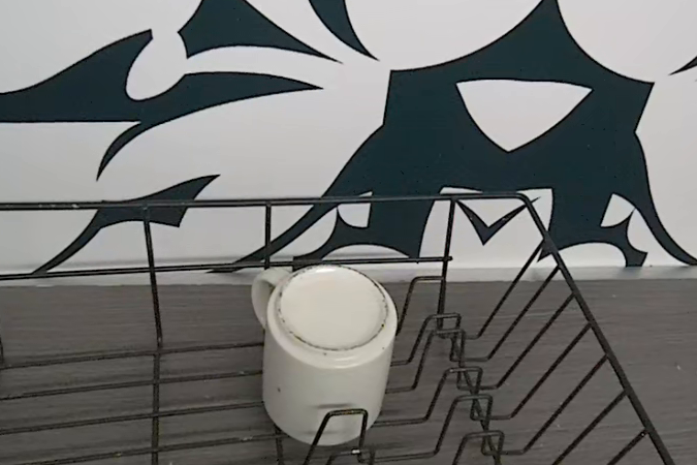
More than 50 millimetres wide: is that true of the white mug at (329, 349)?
yep

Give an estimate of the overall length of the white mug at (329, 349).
about 114 millimetres

